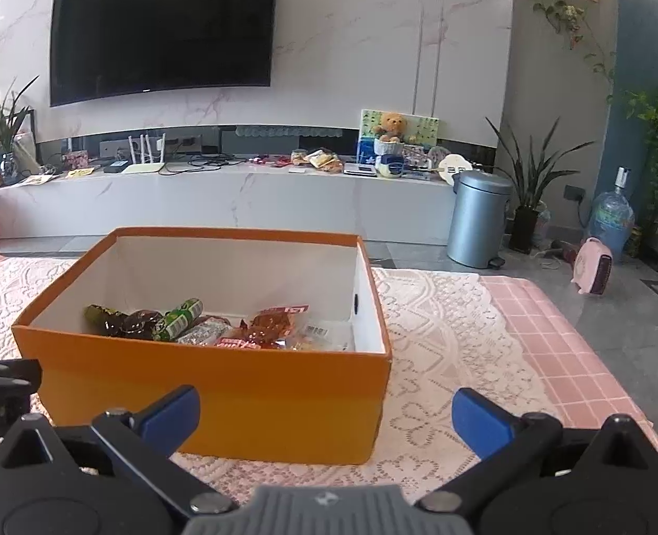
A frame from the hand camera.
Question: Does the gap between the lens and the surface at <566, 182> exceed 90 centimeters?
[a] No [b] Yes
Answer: b

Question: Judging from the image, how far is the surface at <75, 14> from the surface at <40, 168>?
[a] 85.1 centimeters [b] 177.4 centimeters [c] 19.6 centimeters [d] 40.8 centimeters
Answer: a

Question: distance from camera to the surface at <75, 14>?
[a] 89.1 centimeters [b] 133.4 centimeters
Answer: b

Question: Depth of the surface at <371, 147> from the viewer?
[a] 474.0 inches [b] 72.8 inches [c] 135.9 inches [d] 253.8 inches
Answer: b

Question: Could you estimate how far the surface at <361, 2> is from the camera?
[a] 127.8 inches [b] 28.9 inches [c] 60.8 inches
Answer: c

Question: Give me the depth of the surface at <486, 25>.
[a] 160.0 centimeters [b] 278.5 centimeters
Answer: a

